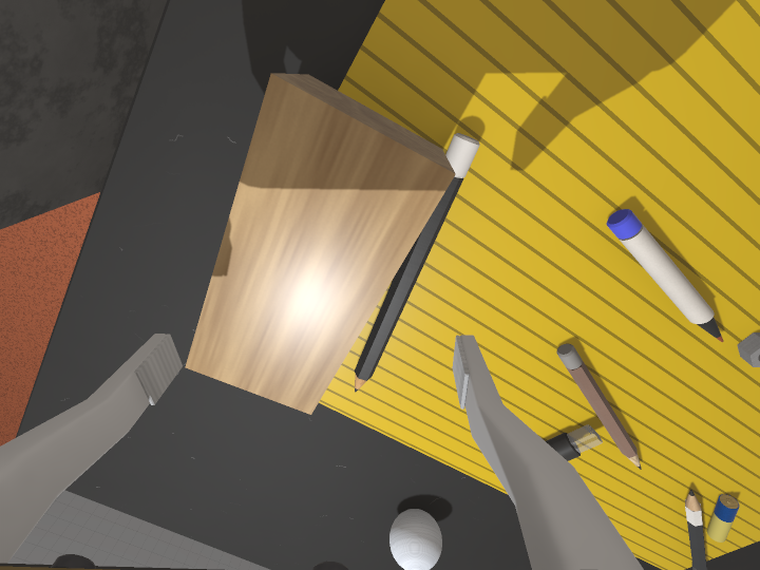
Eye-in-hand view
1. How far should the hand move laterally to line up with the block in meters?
left by 0.003
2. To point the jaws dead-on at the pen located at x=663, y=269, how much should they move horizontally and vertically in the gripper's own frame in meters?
right by 0.144 and up by 0.001
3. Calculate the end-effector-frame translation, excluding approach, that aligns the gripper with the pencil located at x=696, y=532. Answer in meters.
right by 0.248 and down by 0.211
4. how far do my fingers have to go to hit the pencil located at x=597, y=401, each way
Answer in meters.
right by 0.142, down by 0.084 and forward by 0.060
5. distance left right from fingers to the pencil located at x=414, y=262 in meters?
right by 0.034
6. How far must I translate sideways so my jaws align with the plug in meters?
right by 0.138
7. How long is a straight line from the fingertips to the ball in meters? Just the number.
0.221
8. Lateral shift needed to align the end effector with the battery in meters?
right by 0.258
